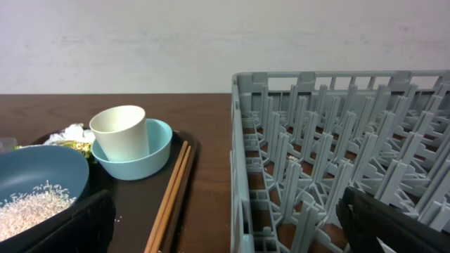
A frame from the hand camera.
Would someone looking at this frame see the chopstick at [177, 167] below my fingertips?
No.
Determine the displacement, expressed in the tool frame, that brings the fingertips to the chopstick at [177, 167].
It's 7.2 cm to the left, 13.7 cm down and 22.5 cm forward.
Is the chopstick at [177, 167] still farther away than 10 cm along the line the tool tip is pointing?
Yes
